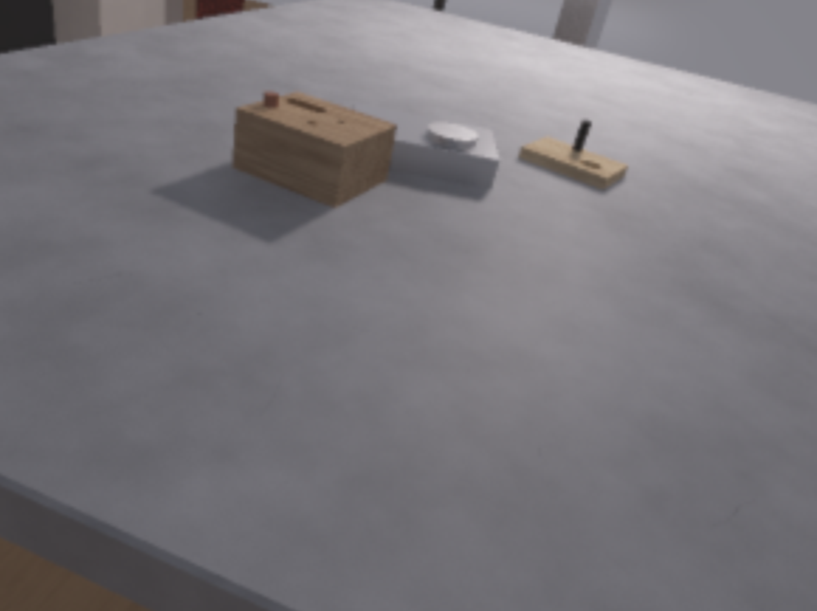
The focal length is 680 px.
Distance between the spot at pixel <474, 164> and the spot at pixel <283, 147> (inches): 5 inches
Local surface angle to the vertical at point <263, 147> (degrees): 0 deg
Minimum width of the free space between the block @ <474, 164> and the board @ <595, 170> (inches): 1 inch
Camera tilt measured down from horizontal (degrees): 30 deg
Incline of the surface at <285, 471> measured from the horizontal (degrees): 0 deg
